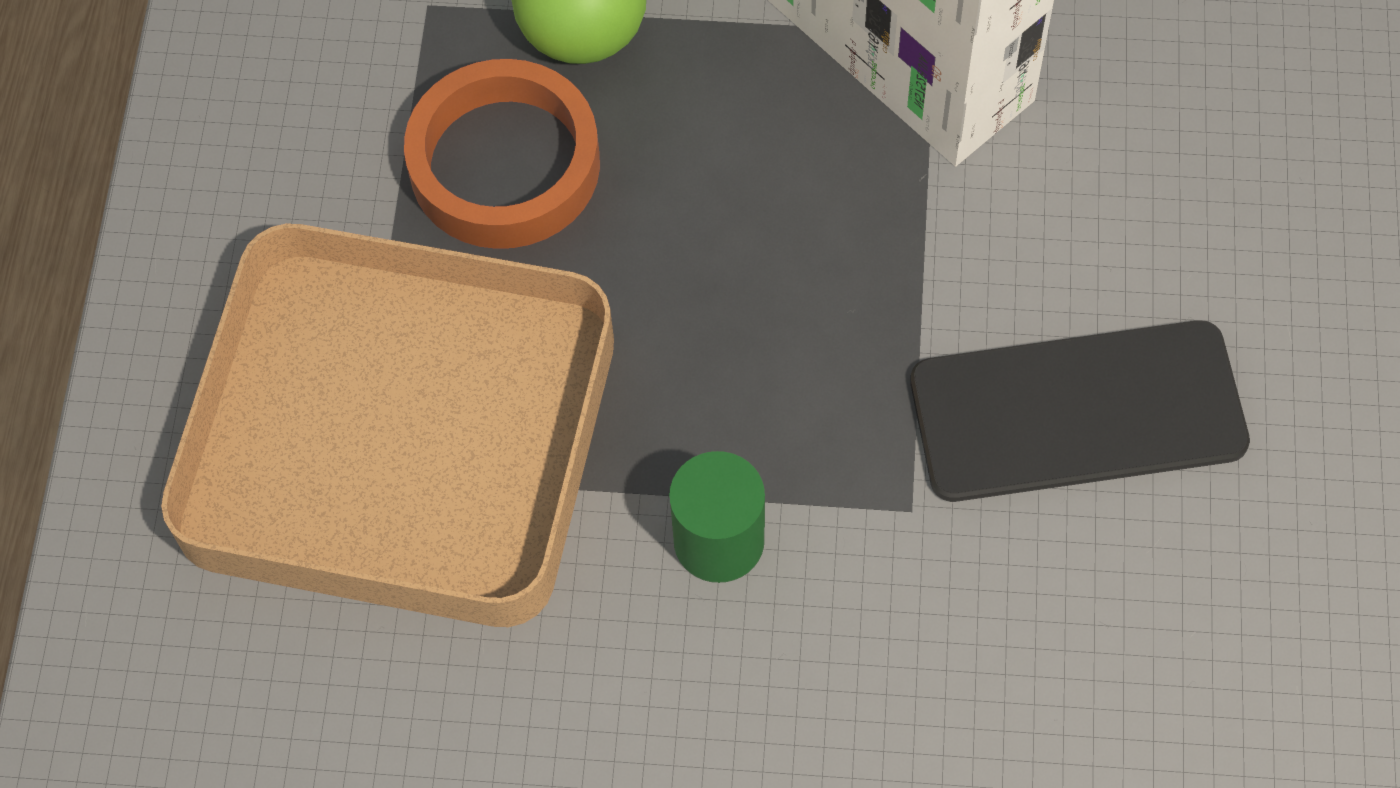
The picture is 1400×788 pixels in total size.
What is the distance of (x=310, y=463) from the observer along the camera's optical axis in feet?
3.801

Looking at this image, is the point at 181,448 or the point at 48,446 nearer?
the point at 181,448

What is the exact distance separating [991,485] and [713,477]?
13.9 centimetres

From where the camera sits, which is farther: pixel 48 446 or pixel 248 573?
pixel 48 446

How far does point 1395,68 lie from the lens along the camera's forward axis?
1243mm

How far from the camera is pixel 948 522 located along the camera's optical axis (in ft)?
3.746

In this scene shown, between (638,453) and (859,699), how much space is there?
0.161m

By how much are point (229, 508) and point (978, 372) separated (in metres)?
0.364

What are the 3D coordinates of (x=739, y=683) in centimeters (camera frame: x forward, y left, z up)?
(111.0, -1.8, -13.3)

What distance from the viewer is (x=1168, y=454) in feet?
3.755

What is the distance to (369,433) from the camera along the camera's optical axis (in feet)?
3.821

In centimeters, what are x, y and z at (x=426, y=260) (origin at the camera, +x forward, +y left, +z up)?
(118.2, 13.4, 6.5)

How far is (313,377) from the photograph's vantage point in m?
1.178

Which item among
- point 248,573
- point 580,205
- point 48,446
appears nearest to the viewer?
point 248,573

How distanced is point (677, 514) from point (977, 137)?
0.270 m

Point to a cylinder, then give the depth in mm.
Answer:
(718, 516), 1086 mm

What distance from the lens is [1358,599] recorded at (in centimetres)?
112.1

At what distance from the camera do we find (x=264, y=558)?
110.6 centimetres
